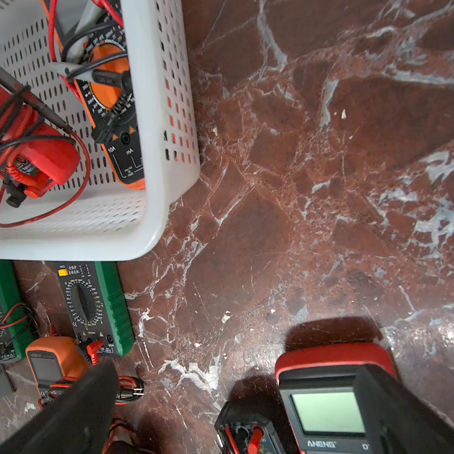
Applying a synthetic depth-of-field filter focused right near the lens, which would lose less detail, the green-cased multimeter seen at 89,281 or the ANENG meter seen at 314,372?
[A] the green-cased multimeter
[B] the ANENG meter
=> B
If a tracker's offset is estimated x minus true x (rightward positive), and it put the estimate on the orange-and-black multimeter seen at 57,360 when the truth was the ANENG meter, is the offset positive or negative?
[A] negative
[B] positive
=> A
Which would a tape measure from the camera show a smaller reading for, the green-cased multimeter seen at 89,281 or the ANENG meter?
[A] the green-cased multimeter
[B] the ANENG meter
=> B
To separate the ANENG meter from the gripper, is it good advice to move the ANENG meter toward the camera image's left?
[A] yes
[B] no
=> B
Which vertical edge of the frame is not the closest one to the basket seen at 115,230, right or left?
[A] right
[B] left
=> A
